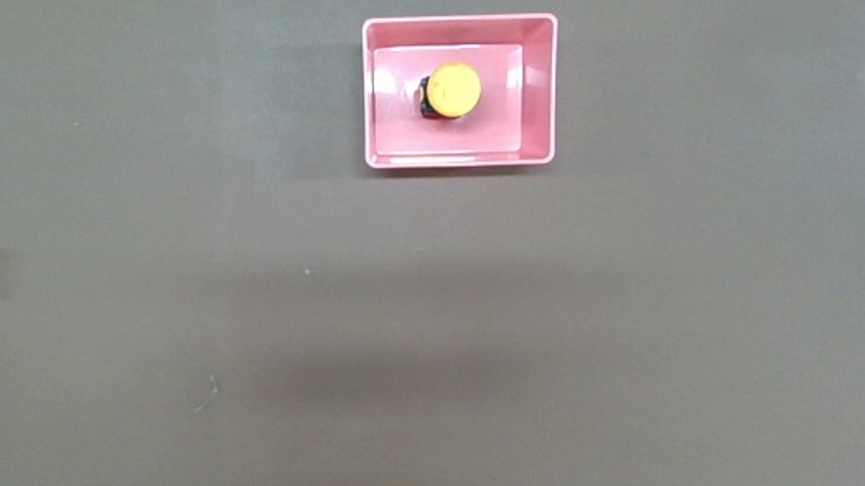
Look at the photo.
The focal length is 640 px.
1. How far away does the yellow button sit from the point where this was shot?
0.464 m.
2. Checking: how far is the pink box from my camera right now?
0.548 m.
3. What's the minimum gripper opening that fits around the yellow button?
0.040 m.
